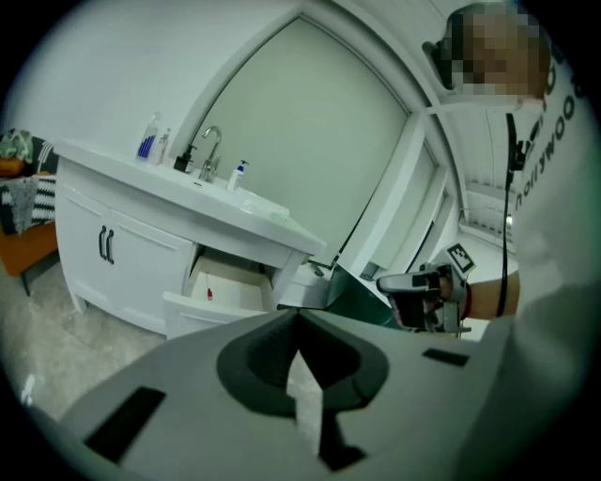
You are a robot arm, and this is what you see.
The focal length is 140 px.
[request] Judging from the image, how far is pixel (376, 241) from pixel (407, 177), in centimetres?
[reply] 74.6
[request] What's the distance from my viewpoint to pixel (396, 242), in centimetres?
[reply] 170.1
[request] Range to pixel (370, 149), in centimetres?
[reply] 110.3
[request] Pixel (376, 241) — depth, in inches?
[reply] 50.8
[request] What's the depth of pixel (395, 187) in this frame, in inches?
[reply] 45.2
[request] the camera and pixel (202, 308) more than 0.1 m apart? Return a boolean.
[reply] True
